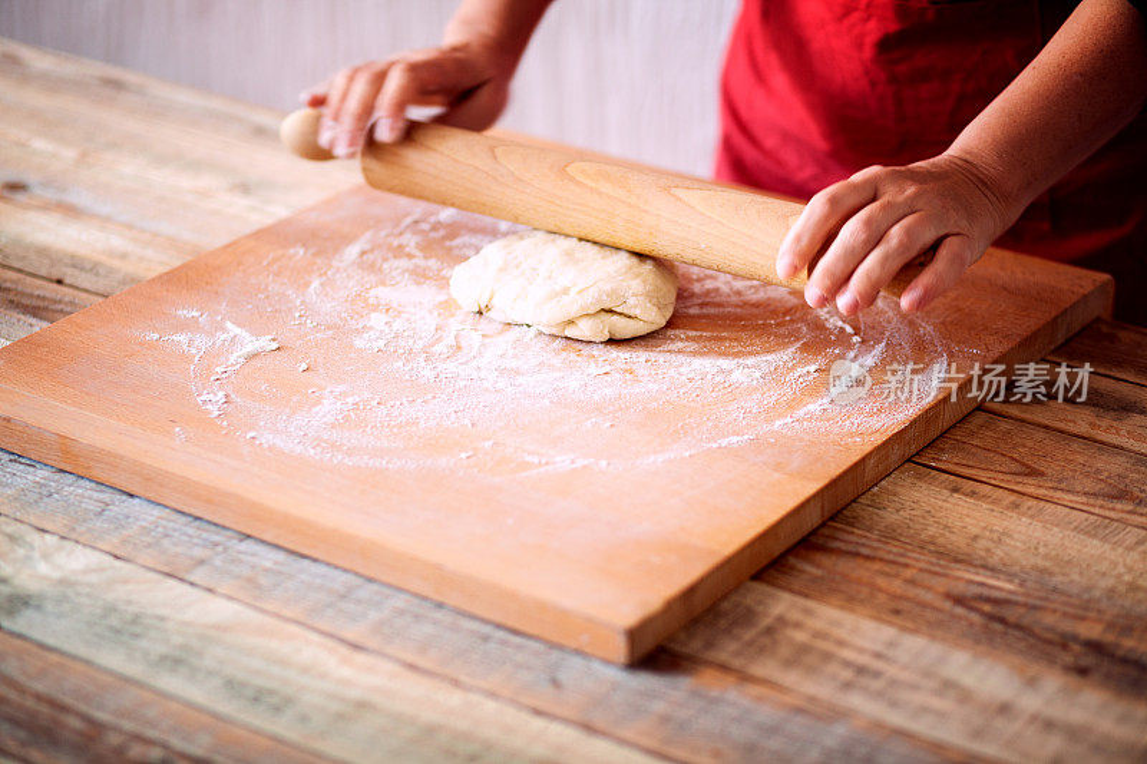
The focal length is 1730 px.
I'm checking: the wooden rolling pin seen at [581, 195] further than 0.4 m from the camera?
Yes.
